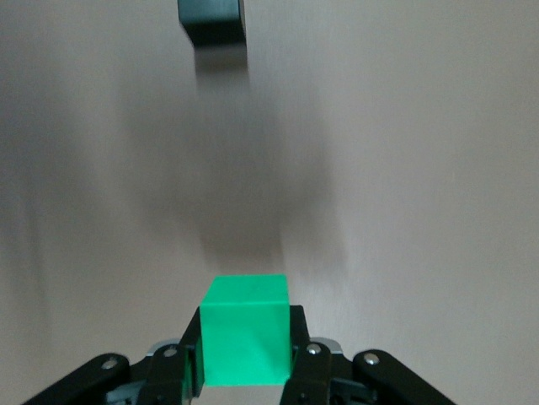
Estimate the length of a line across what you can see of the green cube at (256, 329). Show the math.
Physical size ≈ 3.4 cm
Endpoints: (202, 331), (289, 329)
Size in the image = sqrt((289 - 202)^2 + (331 - 329)^2) = 87 px
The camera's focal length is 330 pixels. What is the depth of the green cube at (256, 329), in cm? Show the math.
Depth = focal length * physical size / size in the image = 330 * 3.4 / 87 = 12.9 cm
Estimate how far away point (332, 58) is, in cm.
20.6
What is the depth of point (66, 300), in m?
0.216
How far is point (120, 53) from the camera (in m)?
0.213
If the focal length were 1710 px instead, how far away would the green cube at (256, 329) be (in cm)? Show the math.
Depth = focal length * physical size / size in the image = 1710 * 3.4 / 87 = 66.8 cm
